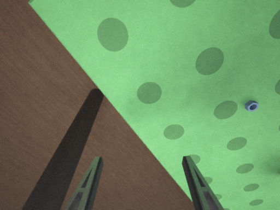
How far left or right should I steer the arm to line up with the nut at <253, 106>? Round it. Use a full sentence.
In the left-right direction, the nut at <253, 106> is displaced from the claw by 11 cm right.
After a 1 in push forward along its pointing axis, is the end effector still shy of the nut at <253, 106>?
Yes.
